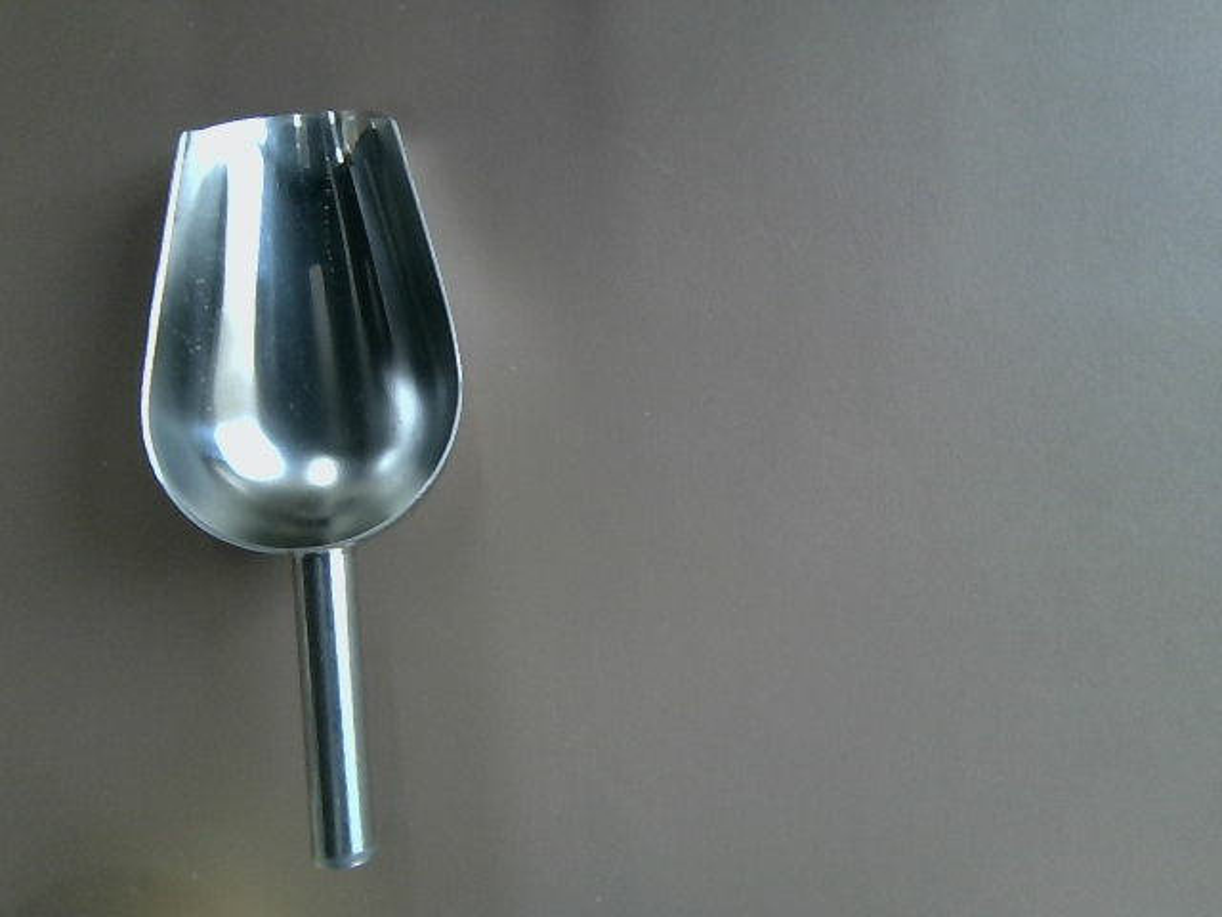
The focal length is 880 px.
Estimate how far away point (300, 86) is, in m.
0.298
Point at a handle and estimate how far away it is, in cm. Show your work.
Pixel: (329, 640)
Opposite edges: (322, 551), (344, 868)
Size in pixels = √((344 − 322)² + (868 − 551)²) = 318 px
Real size ≈ 9.7 cm
Depth = focal length × real size / size in pixels = 880 × 9.7 / 318 = 26.8 cm
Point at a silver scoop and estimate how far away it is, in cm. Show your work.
Pixel: (302, 392)
Opposite edges: (153, 466), (417, 498)
Size in pixels = √((417 − 153)² + (498 − 466)²) = 266 px
Real size ≈ 7.8 cm
Depth = focal length × real size / size in pixels = 880 × 7.8 / 266 = 25.8 cm
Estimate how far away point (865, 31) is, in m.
0.299
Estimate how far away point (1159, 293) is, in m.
0.307
